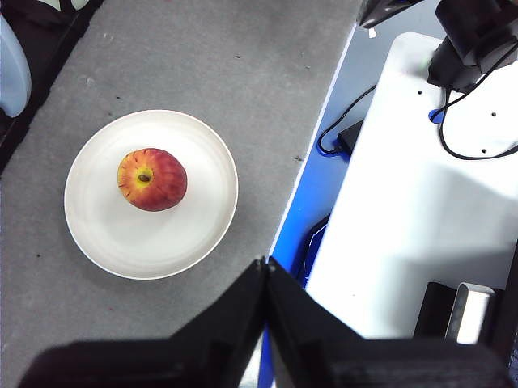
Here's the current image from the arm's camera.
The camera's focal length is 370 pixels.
The segment joining the plate located at (133, 242) and the apple located at (151, 178) has a length of 0.092 m.
The breadth of the apple located at (151, 178) is about 0.072 m.
